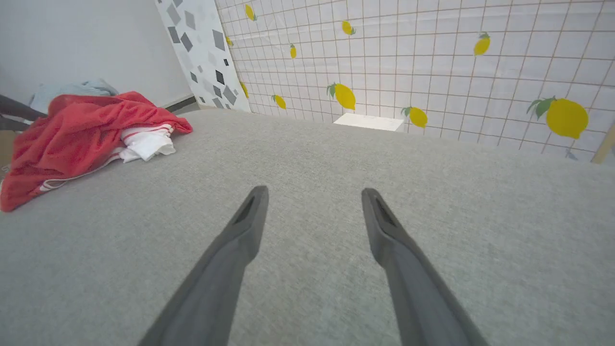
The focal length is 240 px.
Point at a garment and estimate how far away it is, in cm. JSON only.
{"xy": [72, 129], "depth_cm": 26.3}
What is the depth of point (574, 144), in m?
0.526
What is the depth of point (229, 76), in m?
1.183
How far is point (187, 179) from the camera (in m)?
0.245
